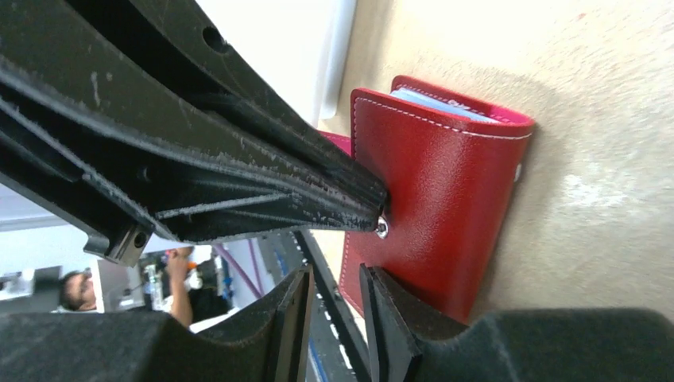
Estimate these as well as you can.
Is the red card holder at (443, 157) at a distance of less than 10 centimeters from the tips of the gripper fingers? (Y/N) Y
